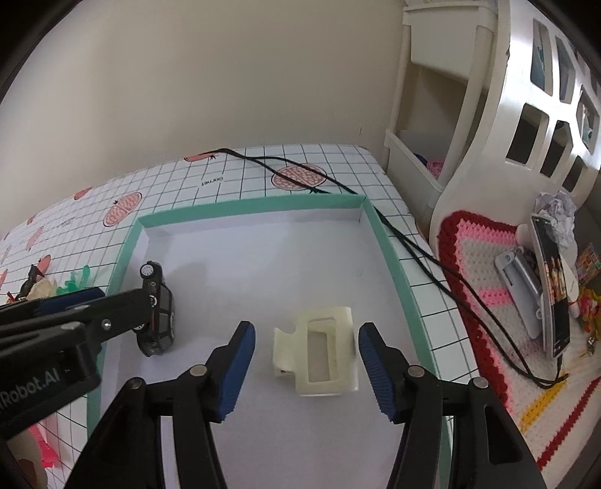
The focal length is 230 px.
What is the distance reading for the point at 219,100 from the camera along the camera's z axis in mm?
331

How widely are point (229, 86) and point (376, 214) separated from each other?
346 mm

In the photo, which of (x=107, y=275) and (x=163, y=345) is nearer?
(x=163, y=345)

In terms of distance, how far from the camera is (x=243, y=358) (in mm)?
93

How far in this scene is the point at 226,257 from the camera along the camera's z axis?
205 mm

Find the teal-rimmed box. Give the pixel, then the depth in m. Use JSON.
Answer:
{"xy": [391, 263], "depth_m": 0.196}

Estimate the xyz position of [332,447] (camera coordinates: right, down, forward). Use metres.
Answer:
(0.020, 0.120, 0.110)

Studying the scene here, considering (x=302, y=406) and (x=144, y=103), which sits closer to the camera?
(x=302, y=406)

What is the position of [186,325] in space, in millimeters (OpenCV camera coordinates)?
(-92, 53, 163)

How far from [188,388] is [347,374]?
0.08 meters

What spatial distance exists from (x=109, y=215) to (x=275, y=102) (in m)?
0.34

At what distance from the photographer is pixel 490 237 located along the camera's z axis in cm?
21.3

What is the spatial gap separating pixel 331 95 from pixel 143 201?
1.191 ft

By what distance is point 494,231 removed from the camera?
0.708 ft

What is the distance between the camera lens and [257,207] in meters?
0.23

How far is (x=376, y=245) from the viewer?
0.707ft

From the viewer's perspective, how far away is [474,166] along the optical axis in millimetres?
152

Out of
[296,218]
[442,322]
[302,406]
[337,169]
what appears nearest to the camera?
[302,406]
